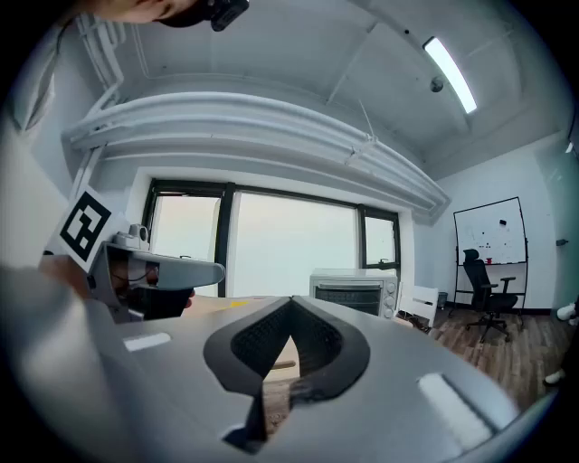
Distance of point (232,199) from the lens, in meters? About 1.292 m.
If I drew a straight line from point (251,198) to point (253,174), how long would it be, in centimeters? About 33.4 cm.
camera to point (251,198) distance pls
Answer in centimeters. About 145.6 cm.
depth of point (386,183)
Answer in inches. About 61.9 in.
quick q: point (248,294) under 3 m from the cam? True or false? True.
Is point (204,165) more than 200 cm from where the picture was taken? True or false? False.
